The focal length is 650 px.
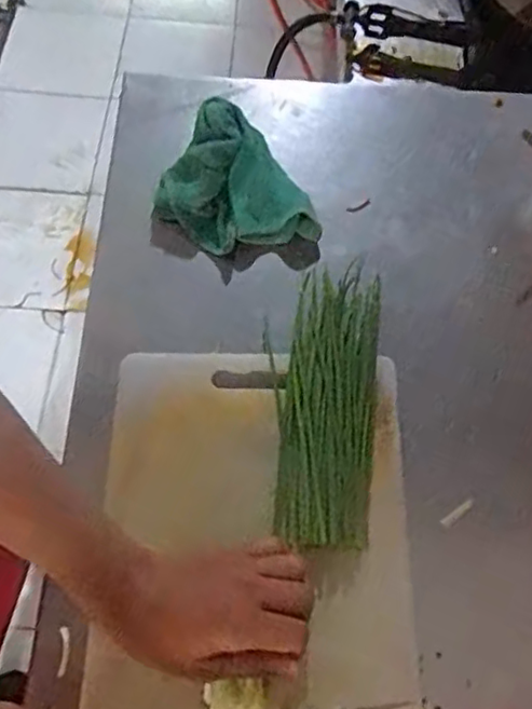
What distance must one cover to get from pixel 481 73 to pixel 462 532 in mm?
709

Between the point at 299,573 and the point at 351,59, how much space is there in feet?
2.652

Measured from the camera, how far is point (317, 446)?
51.9cm

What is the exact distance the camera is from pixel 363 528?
49.4 cm

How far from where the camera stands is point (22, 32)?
1.733m

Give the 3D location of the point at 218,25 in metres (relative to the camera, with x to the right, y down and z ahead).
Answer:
(-0.131, -0.889, 1.686)

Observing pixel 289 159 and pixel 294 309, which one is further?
pixel 289 159

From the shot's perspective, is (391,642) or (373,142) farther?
(373,142)

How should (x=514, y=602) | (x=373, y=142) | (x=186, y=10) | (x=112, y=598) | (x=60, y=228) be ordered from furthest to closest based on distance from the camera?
(x=186, y=10) > (x=60, y=228) > (x=373, y=142) > (x=514, y=602) > (x=112, y=598)

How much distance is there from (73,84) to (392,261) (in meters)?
1.378

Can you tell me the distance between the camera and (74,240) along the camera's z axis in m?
1.474

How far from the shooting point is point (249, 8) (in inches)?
68.00

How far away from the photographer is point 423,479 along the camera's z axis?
2.017 feet

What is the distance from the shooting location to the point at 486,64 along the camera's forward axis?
0.939 metres

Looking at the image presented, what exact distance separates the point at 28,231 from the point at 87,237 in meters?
0.137

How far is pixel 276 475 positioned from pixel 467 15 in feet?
2.516

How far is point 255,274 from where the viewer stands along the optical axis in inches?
23.24

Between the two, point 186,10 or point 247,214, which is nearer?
point 247,214

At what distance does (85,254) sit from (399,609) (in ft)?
3.788

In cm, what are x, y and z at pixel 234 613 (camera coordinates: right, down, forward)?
(-1.9, 16.2, 44.3)

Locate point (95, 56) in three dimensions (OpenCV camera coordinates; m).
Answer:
(-0.457, -0.796, 1.702)

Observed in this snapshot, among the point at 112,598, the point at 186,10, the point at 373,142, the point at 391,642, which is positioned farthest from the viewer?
the point at 186,10

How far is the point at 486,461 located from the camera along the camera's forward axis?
0.602 meters
